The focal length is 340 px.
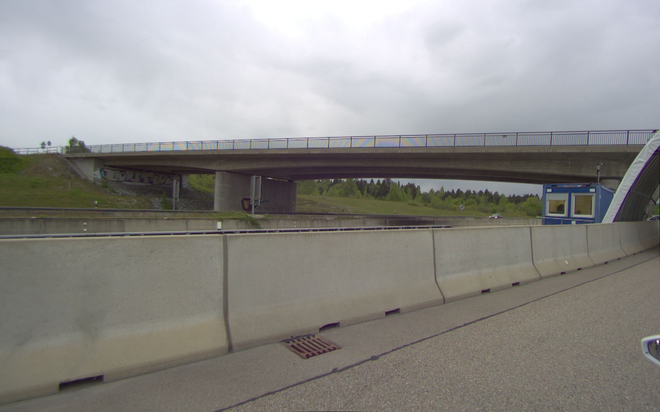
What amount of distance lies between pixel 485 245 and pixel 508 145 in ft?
86.4

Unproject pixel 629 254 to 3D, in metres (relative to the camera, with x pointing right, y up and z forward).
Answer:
(10.69, -1.59, 12.20)

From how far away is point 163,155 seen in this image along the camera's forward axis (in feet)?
149

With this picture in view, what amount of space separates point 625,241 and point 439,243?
11.5 m

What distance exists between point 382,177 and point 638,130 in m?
26.2

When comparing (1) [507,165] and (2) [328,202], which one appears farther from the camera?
(2) [328,202]

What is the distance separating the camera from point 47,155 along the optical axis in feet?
174

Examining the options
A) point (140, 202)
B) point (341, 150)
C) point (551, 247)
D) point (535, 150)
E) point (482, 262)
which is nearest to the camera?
point (482, 262)

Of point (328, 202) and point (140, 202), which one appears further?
point (328, 202)

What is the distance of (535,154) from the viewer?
29.2 metres

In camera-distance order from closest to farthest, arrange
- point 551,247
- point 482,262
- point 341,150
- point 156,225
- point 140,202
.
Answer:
1. point 482,262
2. point 551,247
3. point 156,225
4. point 341,150
5. point 140,202

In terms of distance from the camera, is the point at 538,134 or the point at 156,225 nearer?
the point at 156,225

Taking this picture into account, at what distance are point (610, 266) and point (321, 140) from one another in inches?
1149

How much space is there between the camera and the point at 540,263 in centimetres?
787

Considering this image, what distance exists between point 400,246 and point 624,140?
1206 inches

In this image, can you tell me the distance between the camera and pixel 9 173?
4532 cm

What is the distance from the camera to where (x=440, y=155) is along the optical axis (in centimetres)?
3229

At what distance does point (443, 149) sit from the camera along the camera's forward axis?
1222 inches

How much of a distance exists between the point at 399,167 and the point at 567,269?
31928 millimetres

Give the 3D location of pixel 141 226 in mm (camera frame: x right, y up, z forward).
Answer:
(-10981, -967, 19411)

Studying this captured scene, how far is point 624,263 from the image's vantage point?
10072 millimetres

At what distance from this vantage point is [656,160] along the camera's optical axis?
15.8m

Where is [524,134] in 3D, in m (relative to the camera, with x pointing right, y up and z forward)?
(16.29, 6.03, 28.68)
